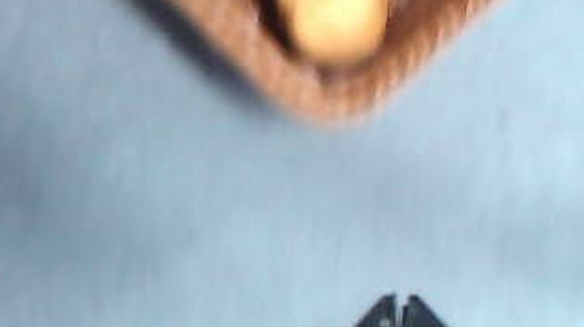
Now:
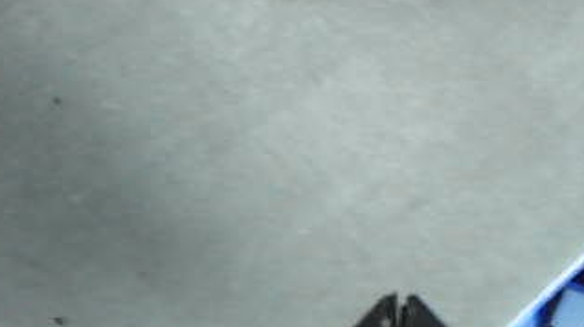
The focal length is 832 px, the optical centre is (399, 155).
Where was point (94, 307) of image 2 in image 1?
out of view
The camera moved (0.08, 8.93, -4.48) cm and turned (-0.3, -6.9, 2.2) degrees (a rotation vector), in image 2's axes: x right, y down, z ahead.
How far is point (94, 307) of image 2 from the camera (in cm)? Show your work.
Match in image 1: out of view, so can't triangulate
Depth by eye: about 41.2 cm
